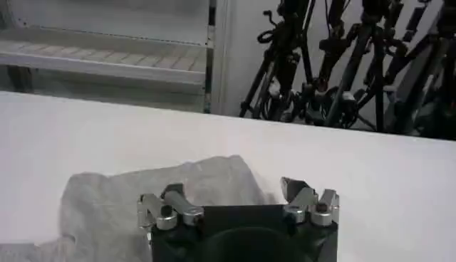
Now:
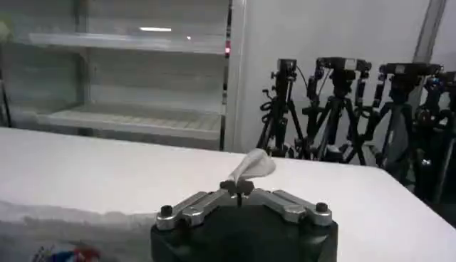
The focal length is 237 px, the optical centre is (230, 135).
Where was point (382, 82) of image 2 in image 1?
[424, 5]
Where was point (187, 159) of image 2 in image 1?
[150, 132]
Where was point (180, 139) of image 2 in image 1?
[152, 79]
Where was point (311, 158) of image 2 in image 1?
[320, 110]
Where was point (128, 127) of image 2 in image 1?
[71, 63]
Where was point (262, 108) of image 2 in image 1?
[260, 39]
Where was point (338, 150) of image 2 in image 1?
[352, 98]
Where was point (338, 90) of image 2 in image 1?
[367, 15]
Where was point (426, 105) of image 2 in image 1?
out of view
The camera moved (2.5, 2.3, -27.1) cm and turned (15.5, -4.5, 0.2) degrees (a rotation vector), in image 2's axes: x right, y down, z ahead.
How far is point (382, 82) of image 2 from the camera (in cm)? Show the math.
Same point in image 1: (424, 5)
Lens distortion: small
Corrected for the turn = (424, 5) rotated by (-15.5, 4.5, -0.2) degrees = (434, 73)
Parallax in x = 434 − 382 = 52 px
Pixels from centre = 434 − 230 = 204 px
Depth = (focal length × move right − pixels from centre × move ahead) ÷ parallax = (237 × 2.5 − 204 × (-27.1)) ÷ 52 = (592.5 − (-5528.4)) ÷ 52 = 6120.9 ÷ 52 = 117.7 cm
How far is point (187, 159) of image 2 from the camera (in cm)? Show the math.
Same point in image 1: (150, 132)
Lens distortion: small
Corrected for the turn = (150, 132) rotated by (-15.5, 4.5, -0.2) degrees = (168, 197)
Parallax in y = 197 − 159 = 38 px
Pixels from centre = 197 − 135 = 62 px
Depth = (focal length × move down − pixels from centre × move ahead) ÷ parallax = (237 × 2.3 − 62 × (-27.1)) ÷ 38 = (545.1 − (-1680.2)) ÷ 38 = 2225.3 ÷ 38 = 58.6 cm
